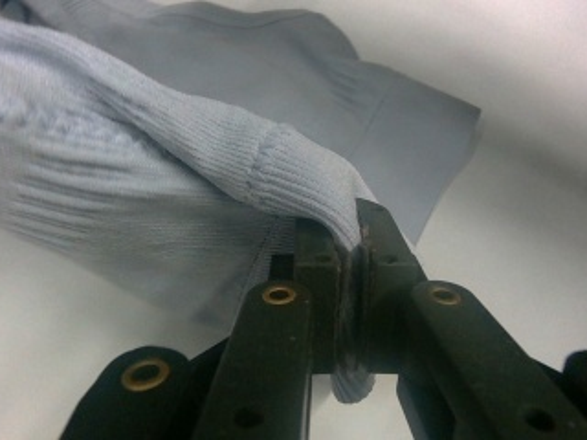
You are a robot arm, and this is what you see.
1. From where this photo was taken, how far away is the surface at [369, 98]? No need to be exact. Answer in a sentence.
The surface at [369, 98] has a depth from the camera of 25 cm.
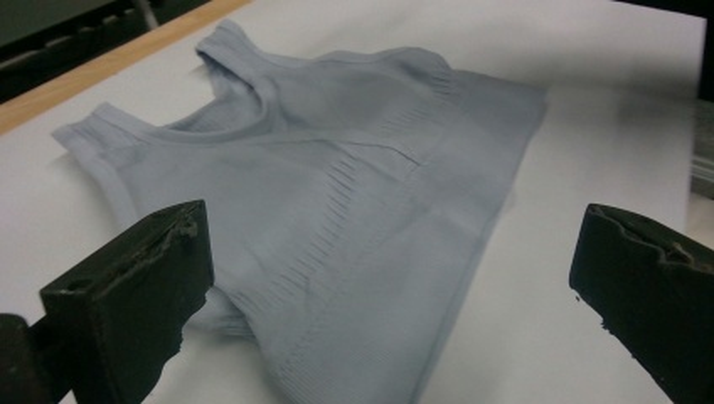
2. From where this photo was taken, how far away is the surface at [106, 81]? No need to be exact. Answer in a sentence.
The surface at [106, 81] has a depth from the camera of 38 cm.
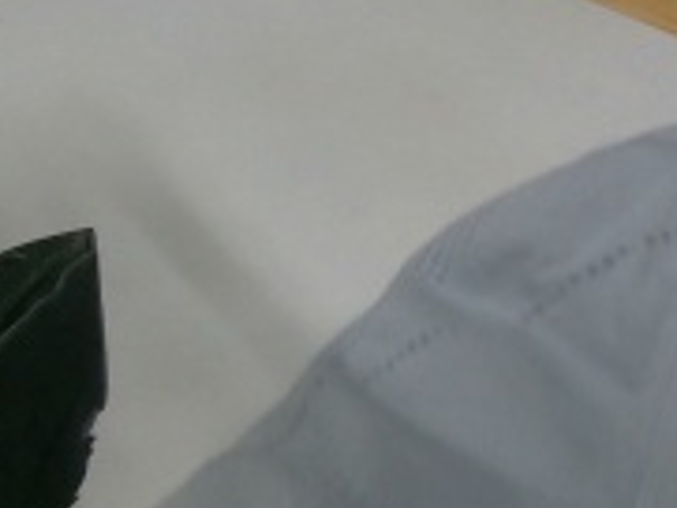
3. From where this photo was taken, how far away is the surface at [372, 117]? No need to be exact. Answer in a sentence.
The surface at [372, 117] has a depth from the camera of 38 cm.
